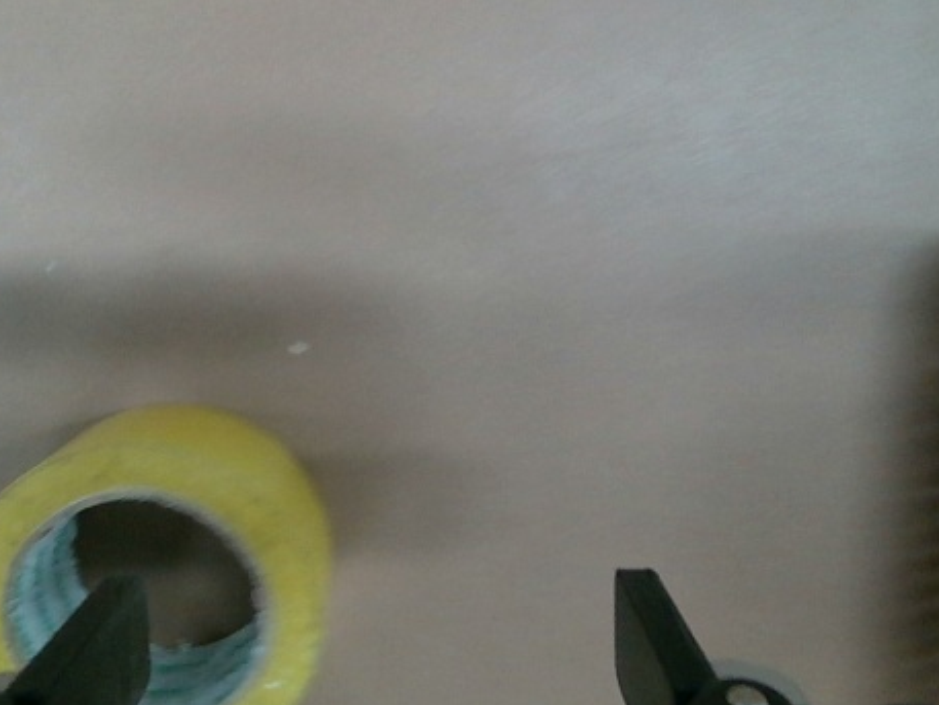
**Question:** Distance of the tape from the lens?
**Answer:** About 25.1 cm

**Question:** In the wrist cam, what up/down offset separates the end effector's pointing axis from the tape?
**Answer:** 7.8 cm down

**Question:** Is the tape located on the left relative to the gripper in this image? Yes or no?
**Answer:** Yes

